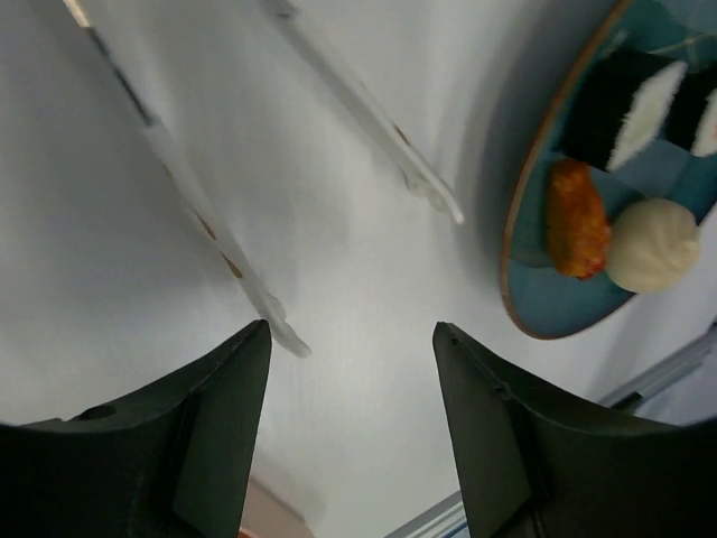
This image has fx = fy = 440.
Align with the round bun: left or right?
right
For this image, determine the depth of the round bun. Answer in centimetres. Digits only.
25.0
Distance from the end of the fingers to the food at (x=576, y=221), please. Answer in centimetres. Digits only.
12.3
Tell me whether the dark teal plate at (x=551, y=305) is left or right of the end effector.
right
